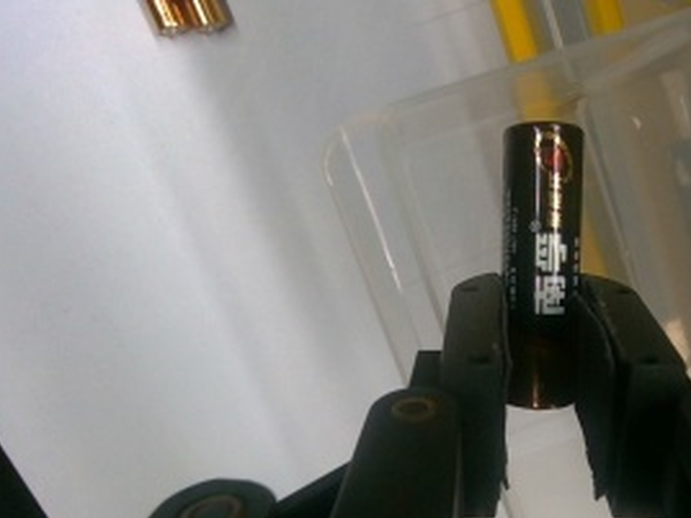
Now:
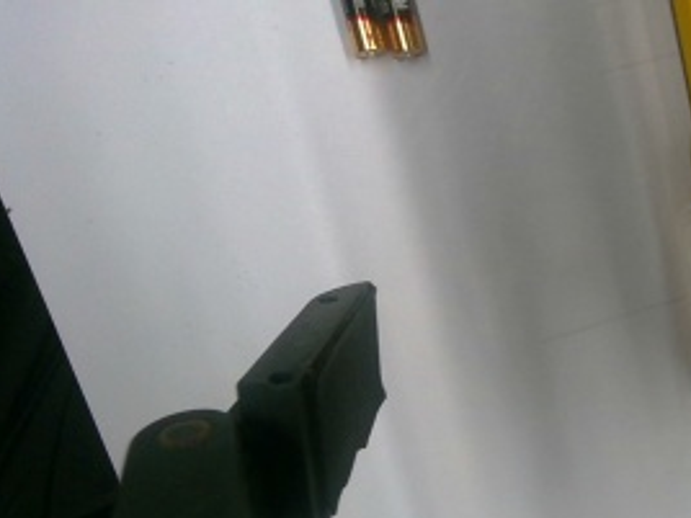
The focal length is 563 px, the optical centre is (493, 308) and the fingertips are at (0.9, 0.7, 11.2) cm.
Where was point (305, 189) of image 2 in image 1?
[135, 167]
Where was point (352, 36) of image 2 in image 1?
[151, 15]
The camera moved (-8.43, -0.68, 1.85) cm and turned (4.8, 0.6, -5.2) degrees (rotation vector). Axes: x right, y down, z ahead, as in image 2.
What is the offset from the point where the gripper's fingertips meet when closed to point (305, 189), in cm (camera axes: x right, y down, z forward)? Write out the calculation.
In image 1: (135, 167)
Lens distortion: small
With the camera's turn undone = (135, 167) rotated by (-4.8, -0.6, 5.2) degrees = (146, 184)
Disparity in x = 146 - 305 = -159 px
Pixels from centre = 146 - 493 = -347 px
Depth = (focal length · move right - pixels from centre · move ahead) / disparity = (563 · (-8.43) - (-347) · 1.85) / (-159) = (-4746.09 - (-641.95)) / (-159) = -4104.14 / (-159) = 25.8 cm
Right of the camera = (x - centre x) · depth / focal length = (305 - 493) · 25.8 / 563 = -8.6 cm
Down from the camera = (y - centre y) · depth / focal length = (189 - 308) · 25.8 / 563 = -5.5 cm
Offset = (right, down, depth) - fingertips = (-8.6, -5.5, 25.8) - (0.9, 0.7, 11.2) = (-9.5, -6.2, 14.6) cm
Between the fingers? no
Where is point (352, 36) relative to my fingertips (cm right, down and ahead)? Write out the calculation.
In image 1: (151, 15)
Lens distortion: small
With the camera's turn undone = (151, 15) rotated by (-4.8, -0.6, 5.2) degrees = (182, 42)
Disparity in x = 182 - 352 = -170 px
Pixels from centre = 182 - 493 = -311 px
Depth = (focal length · move right - pixels from centre · move ahead) / disparity = (563 · (-8.43) - (-311) · 1.85) / (-170) = (-4746.09 - (-575.35)) / (-170) = -4170.74 / (-170) = 24.5 cm
Right of the camera = (x - centre x) · depth / focal length = (352 - 493) · 24.5 / 563 = -6.1 cm
Down from the camera = (y - centre y) · depth / focal length = (36 - 308) · 24.5 / 563 = -11.8 cm
Offset = (right, down, depth) - fingertips = (-6.1, -11.8, 24.5) - (0.9, 0.7, 11.2) = (-7.0, -12.5, 13.3) cm
Between the fingers? no
